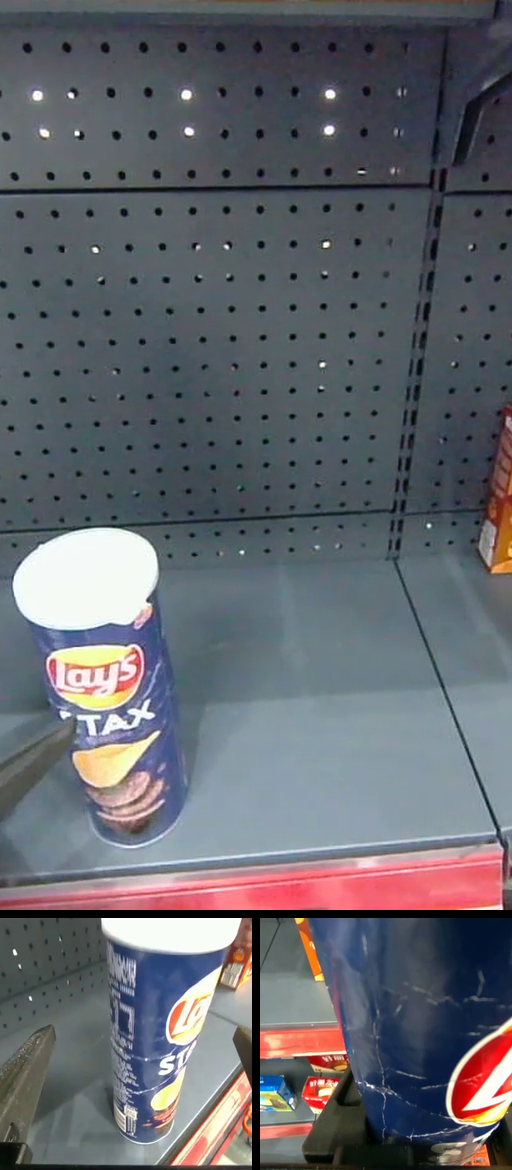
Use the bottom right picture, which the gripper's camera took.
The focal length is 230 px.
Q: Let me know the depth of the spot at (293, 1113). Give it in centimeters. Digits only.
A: 64.6
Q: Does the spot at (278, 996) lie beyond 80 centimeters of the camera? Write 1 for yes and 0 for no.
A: 0
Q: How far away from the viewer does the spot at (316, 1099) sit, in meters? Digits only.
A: 0.578
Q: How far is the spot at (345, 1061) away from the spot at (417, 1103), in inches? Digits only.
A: 24.0
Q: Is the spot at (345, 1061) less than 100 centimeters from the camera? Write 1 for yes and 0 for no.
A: 1
